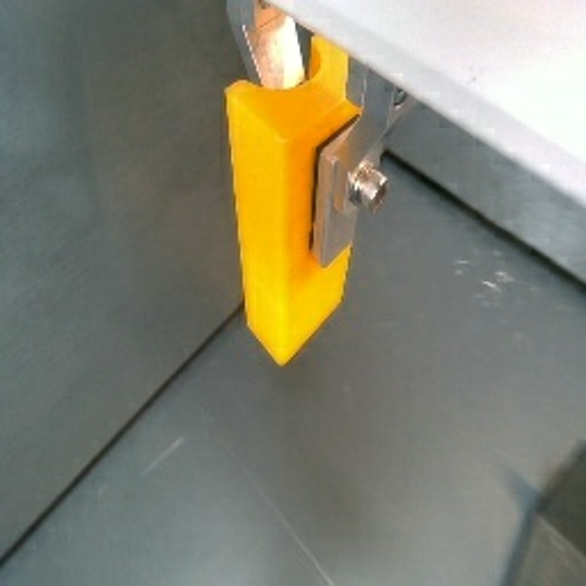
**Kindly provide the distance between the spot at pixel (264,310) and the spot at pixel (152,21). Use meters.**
About 0.167 meters

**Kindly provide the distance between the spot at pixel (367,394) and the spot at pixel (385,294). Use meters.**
About 0.068 meters

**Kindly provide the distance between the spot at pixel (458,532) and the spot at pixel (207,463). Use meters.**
About 0.153 meters

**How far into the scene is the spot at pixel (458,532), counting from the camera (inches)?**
About 8.1 inches

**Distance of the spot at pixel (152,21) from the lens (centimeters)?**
About 22.9 centimeters

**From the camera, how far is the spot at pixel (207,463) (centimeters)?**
About 22.5 centimeters

